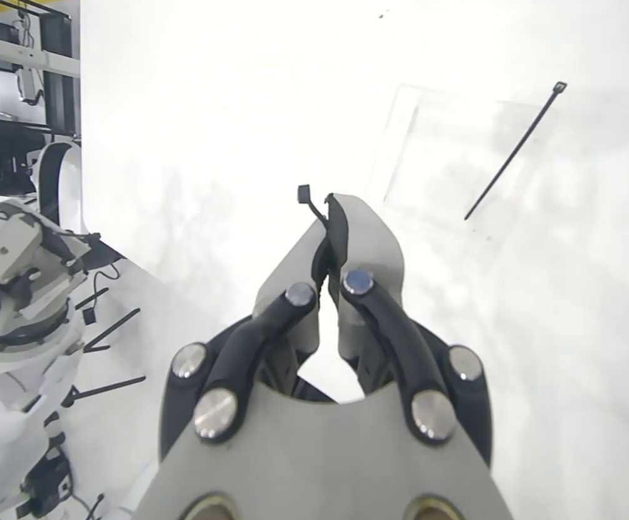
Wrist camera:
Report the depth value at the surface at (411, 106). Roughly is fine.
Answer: Approx. 202 millimetres
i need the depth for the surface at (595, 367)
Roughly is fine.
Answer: Approx. 184 millimetres
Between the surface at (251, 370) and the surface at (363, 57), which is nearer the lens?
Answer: The surface at (251, 370)
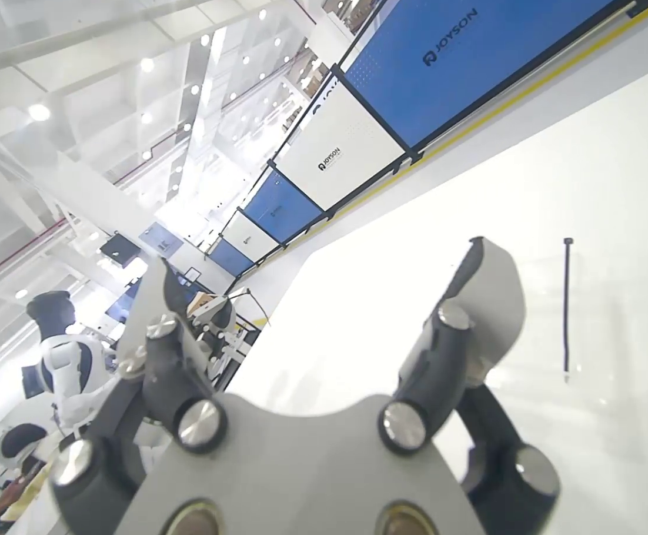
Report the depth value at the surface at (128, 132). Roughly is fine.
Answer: Approx. 4744 millimetres
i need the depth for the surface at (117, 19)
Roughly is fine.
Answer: Approx. 3262 millimetres
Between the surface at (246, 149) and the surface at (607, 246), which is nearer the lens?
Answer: The surface at (607, 246)
